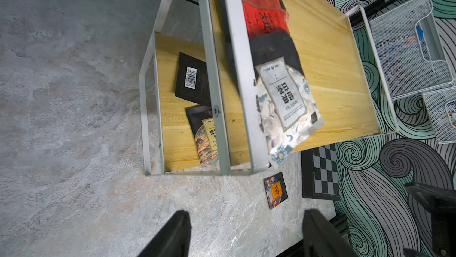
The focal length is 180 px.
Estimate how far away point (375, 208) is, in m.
0.708
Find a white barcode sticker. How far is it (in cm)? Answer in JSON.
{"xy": [191, 71], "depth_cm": 30.0}
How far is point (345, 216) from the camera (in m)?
0.784
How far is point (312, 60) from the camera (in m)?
0.209
